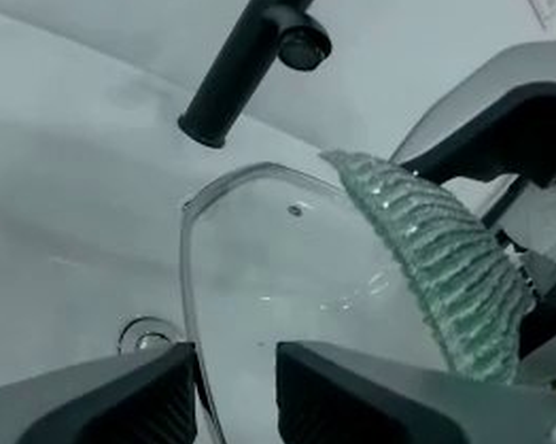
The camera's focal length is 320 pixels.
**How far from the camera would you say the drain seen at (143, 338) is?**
0.237 m

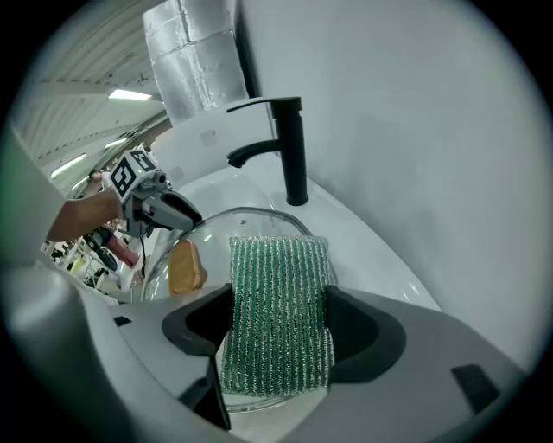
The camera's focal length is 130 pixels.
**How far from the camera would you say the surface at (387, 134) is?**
0.112 m

